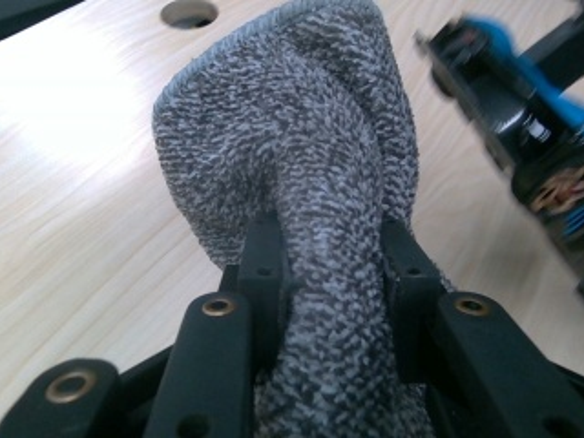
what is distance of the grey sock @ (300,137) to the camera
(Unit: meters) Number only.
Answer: 0.087
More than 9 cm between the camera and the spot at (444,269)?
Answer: Yes
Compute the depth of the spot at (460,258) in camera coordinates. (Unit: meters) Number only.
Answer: 0.220
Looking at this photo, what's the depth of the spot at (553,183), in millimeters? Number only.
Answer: 121
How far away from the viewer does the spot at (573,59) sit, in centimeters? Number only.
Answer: 14.7
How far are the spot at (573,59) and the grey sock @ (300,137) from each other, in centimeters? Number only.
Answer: 12.6
